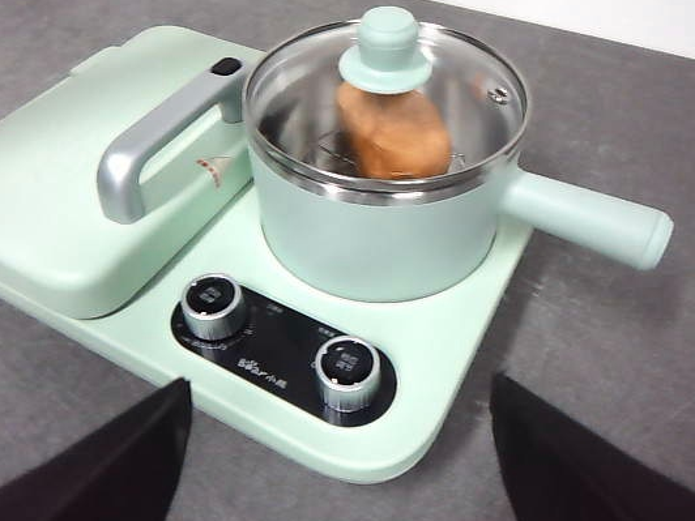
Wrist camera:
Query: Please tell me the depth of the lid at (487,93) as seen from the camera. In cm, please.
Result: 33.4 cm
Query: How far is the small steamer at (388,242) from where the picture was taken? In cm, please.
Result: 30.8 cm
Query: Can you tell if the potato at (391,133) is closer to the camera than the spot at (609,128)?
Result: Yep
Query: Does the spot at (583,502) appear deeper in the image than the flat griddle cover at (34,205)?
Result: Nope
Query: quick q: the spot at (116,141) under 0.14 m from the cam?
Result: Nope
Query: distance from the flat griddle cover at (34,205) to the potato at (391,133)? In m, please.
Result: 0.215 m
